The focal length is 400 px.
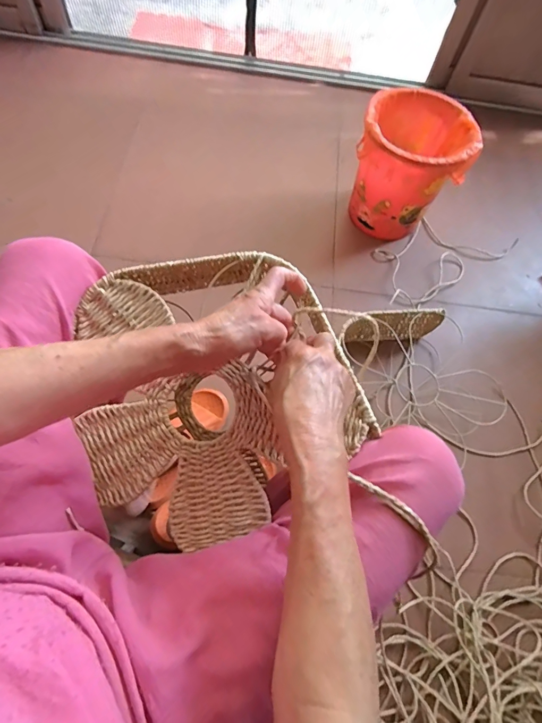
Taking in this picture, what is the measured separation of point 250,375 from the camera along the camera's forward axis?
1.478 feet

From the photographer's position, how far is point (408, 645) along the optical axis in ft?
2.257

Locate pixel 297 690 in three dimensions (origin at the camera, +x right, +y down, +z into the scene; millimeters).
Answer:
(17, 211, 259)

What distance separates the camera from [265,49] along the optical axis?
1533 mm

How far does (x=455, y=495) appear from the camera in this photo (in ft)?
1.290

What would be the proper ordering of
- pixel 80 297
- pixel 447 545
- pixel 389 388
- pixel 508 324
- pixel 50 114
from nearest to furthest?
pixel 80 297 < pixel 447 545 < pixel 389 388 < pixel 508 324 < pixel 50 114

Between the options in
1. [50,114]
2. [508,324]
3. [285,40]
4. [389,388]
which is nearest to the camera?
[389,388]

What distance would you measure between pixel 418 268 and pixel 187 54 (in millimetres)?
1037

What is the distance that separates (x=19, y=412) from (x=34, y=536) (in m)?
0.148

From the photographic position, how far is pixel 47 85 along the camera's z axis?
1150 millimetres

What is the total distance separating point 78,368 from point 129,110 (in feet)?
3.848

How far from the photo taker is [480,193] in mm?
1111

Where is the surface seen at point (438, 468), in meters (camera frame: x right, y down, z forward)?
(0.160, 0.102, 0.389)

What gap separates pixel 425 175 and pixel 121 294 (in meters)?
0.721

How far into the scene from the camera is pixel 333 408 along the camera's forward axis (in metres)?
0.361

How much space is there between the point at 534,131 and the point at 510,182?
35.9 centimetres

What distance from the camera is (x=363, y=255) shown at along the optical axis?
40.90 inches

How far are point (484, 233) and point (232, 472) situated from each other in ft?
3.256

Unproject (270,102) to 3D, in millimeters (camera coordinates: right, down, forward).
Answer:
(-3, -820, 1283)

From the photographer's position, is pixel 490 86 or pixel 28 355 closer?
pixel 28 355

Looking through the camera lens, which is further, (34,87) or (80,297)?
(34,87)

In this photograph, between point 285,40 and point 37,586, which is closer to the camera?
point 37,586

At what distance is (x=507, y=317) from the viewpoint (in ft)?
3.256
